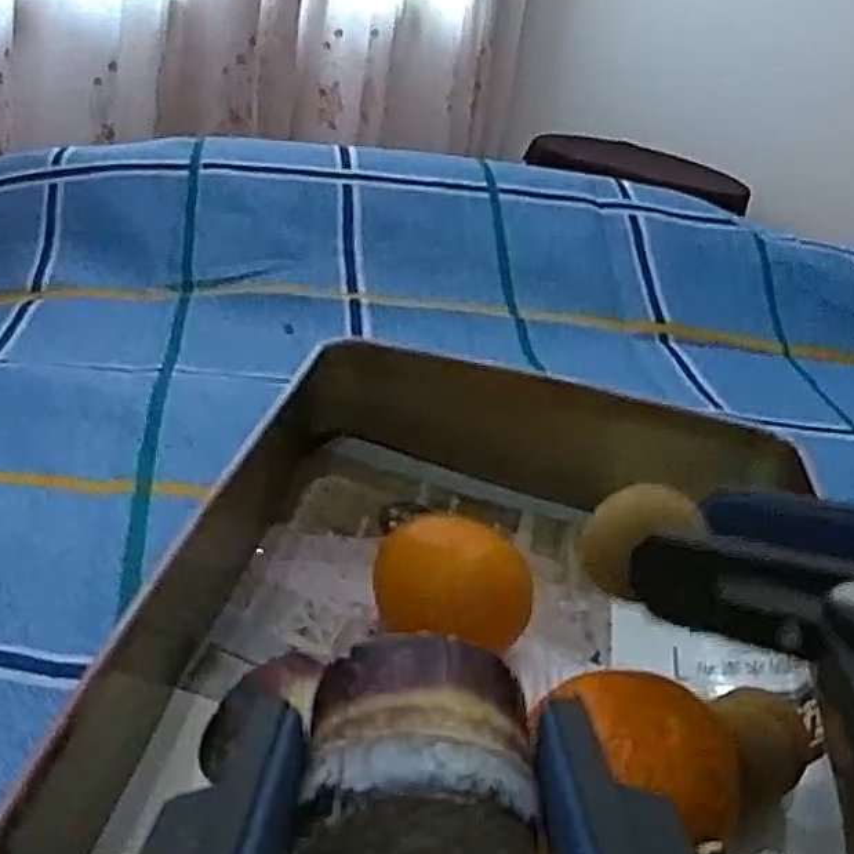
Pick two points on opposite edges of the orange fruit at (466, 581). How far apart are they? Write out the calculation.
Actual size ≈ 3.8 cm
Endpoints: (374, 564), (533, 594)
Apparent size = √((533 - 374)² + (594 - 564)²) = 162 px
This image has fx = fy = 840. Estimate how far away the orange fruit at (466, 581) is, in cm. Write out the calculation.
Distance from the camera = focal length × actual size / apparent size = 840 × 3.8 / 162 = 19.7 cm
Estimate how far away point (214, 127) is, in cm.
128.2
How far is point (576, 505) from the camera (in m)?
0.270
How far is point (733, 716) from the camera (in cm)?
17.0
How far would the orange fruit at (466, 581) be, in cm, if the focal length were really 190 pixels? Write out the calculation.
Distance from the camera = focal length × actual size / apparent size = 190 × 3.8 / 162 = 4.5 cm
